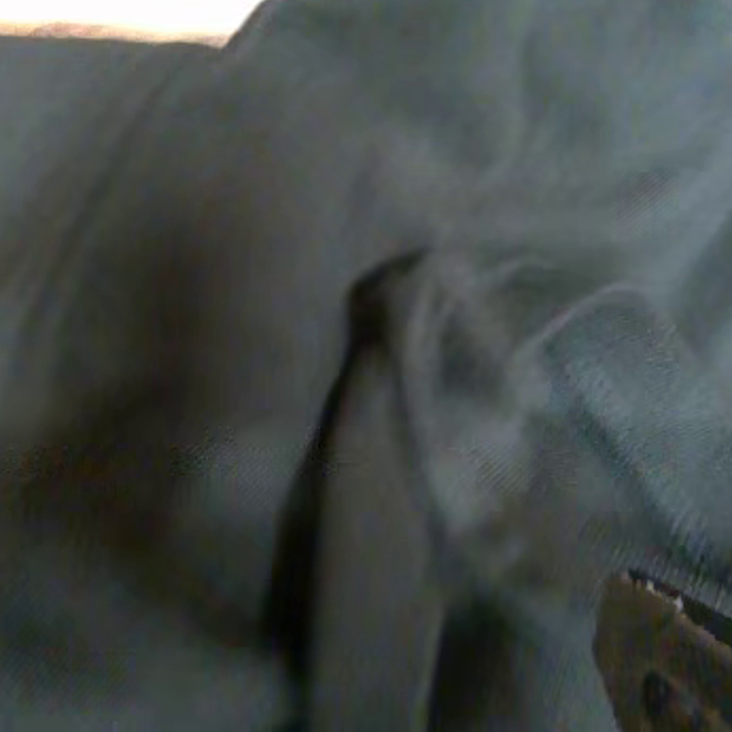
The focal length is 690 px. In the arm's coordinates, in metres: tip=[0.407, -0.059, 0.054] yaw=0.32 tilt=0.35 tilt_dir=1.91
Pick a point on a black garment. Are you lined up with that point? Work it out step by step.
Black garment: pixel (429, 319)
Going straight down, the gripper lands at: (271, 474)
Offset right in the image ≈ 0.033 m
Offset up in the image ≈ 0.035 m
Image right, in the arm's axes = (cos(yaw), sin(yaw)) = (cos(0.32), sin(0.32)) = (0.949, 0.315)
Image up, in the arm's axes = (-sin(yaw), cos(yaw)) = (-0.315, 0.949)
Move = offset right * image right + offset up * image up = 0.033 * (0.949, 0.315) + 0.035 * (-0.315, 0.949) = (0.020, 0.044) m
Goal = tip + move = (0.407, -0.059) + (0.020, 0.044) = (0.427, -0.015) m
Length of the move = sqrt(0.020^2 + 0.044^2) = 0.048 m
Lined up (within 0.02 m)? 0.048 >= 0.02, so no
